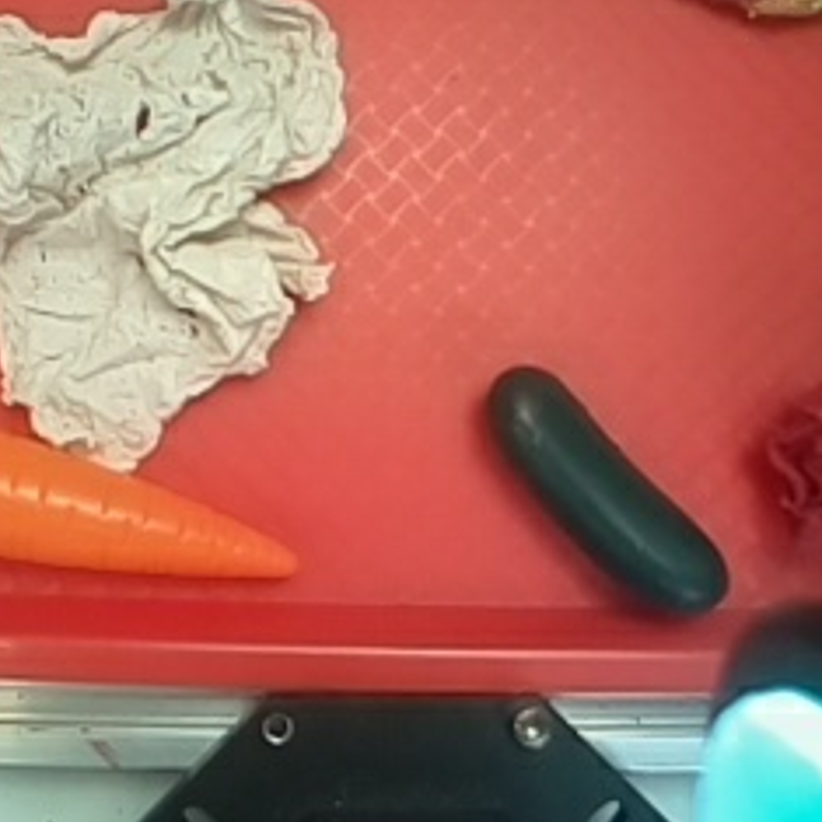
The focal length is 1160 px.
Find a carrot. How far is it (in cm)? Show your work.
Position in the image: (89, 494)
Edges: (20, 560), (46, 445)
Span in the image = sqrt((46 - 20)^2 + (560 - 445)^2) = 118 px
Actual span: about 2.9 cm
Depth = focal length * actual span / span in the image = 1160 * 2.9 / 118 = 28.5 cm
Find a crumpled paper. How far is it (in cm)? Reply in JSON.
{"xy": [141, 197], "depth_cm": 27.4}
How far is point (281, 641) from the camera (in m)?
0.28
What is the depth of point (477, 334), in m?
0.29
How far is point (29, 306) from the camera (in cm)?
28.6
